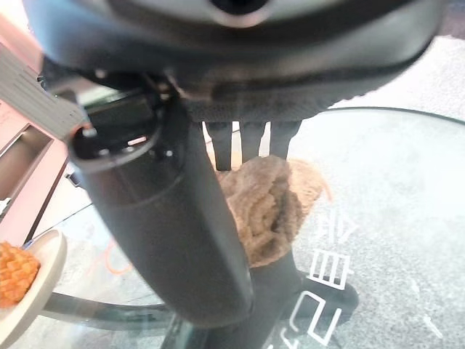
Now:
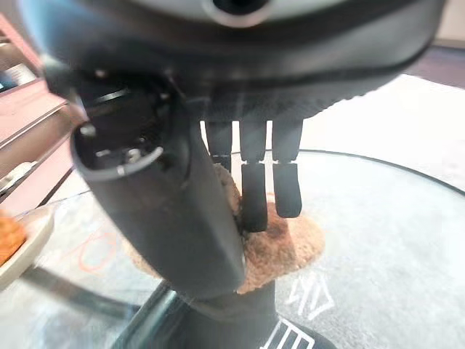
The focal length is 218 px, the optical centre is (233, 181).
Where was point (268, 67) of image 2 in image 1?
on the gripper
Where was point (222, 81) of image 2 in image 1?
on the gripper
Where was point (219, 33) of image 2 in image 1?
on the gripper
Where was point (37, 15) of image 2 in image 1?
on the gripper
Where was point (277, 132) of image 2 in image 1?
on the gripper
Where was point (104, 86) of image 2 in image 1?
on the gripper
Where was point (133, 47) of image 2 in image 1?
on the gripper
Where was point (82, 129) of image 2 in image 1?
on the gripper
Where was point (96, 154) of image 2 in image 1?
on the gripper
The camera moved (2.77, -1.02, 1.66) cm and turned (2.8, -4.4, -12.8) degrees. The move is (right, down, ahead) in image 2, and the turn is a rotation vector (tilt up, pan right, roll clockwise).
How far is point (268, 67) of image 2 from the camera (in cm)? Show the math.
In image 1: it moves with the camera, so can't triangulate
Depth by eye ≈ 4.8 cm
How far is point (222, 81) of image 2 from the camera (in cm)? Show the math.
In image 1: it moves with the camera, so can't triangulate
Depth by eye ≈ 5.1 cm
